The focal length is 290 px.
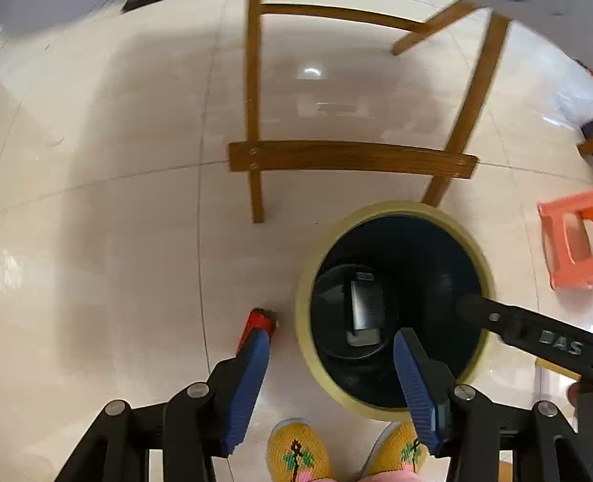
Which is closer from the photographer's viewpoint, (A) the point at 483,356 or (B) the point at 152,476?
(A) the point at 483,356

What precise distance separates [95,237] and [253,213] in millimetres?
347

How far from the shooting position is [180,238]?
0.527 metres

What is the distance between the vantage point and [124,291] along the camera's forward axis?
19.51 inches

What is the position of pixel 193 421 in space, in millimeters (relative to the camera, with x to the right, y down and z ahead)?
(-27, 44, 61)

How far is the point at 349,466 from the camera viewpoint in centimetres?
44.0

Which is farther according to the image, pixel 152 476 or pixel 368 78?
pixel 368 78

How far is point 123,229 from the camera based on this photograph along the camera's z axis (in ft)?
1.708

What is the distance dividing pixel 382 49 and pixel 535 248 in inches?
26.87

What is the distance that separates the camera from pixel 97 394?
1.445 feet

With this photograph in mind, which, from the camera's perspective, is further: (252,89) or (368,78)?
(368,78)

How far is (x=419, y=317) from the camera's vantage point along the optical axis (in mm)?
445

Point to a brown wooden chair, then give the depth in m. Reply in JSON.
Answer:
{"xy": [353, 159], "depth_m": 0.419}

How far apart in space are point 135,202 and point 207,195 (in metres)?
0.158

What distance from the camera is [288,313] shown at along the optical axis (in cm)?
51.1

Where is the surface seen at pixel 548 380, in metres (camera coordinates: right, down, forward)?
(0.660, 0.362, 0.495)

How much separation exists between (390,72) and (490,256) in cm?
52.5

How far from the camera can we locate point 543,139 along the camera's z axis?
0.680m

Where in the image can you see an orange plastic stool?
(582, 244)

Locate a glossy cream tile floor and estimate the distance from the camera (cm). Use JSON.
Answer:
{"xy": [90, 249], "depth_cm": 50.6}
